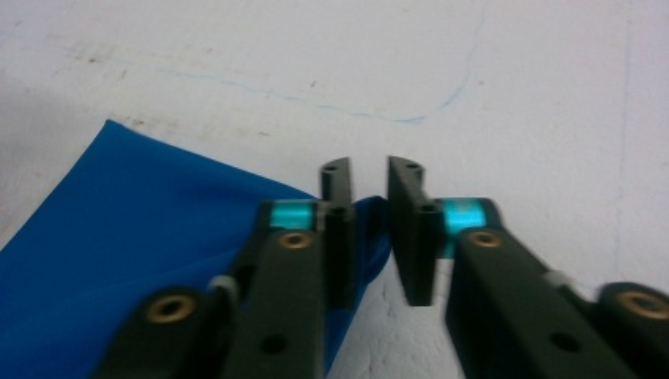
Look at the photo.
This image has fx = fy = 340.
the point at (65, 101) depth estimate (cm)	21
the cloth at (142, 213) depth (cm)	16
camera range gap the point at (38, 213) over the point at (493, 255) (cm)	11
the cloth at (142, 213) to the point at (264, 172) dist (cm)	6
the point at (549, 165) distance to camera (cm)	15
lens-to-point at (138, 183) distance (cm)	17
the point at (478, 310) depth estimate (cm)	6
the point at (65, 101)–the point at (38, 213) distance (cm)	8
